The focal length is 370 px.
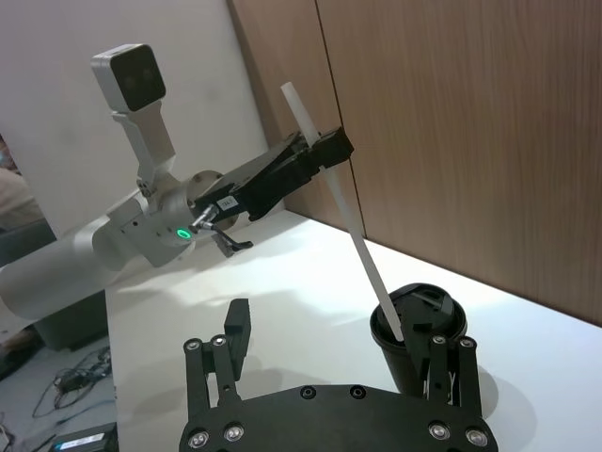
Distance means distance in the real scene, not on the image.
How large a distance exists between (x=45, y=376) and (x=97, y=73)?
2.046m

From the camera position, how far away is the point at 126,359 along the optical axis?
0.595 m

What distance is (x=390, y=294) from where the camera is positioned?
1.245 feet

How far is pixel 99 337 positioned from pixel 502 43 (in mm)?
2096

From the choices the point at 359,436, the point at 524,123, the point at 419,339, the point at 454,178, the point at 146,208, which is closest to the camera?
the point at 359,436

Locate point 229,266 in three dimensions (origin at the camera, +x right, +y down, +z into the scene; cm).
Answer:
(-15.8, 8.8, 79.6)

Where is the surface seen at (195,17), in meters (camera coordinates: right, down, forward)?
(-0.244, -0.473, 0.831)

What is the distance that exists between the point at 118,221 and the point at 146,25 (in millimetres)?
609

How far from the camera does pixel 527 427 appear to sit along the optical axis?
0.328 metres

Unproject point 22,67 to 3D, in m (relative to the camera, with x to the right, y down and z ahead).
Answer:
(-0.541, -0.306, 0.706)

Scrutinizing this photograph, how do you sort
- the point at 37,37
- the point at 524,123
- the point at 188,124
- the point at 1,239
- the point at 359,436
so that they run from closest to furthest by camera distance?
the point at 359,436
the point at 524,123
the point at 37,37
the point at 188,124
the point at 1,239

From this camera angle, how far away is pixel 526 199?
16.59 inches

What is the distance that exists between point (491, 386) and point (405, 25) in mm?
433

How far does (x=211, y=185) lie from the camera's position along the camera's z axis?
1.047ft

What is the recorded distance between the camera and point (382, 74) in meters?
0.537

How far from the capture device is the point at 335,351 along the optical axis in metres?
0.478

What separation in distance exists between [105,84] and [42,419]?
6.014 feet

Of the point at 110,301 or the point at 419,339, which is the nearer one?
the point at 419,339

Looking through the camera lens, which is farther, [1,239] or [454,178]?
[1,239]

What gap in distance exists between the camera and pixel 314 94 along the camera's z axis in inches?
28.00

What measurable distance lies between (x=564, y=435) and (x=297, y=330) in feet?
1.058

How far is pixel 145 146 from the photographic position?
30.5 centimetres

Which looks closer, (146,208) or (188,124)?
(146,208)
